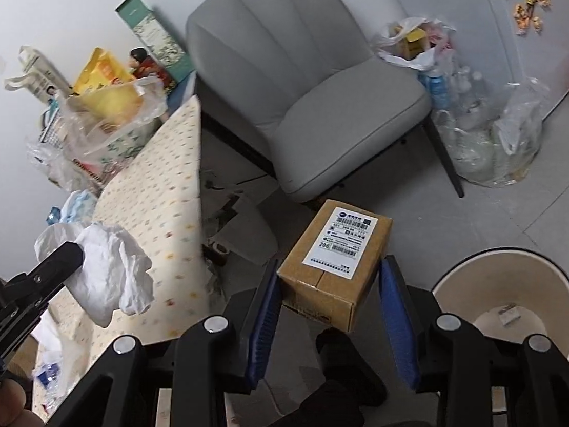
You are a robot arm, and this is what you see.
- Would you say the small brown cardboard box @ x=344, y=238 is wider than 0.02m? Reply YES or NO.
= YES
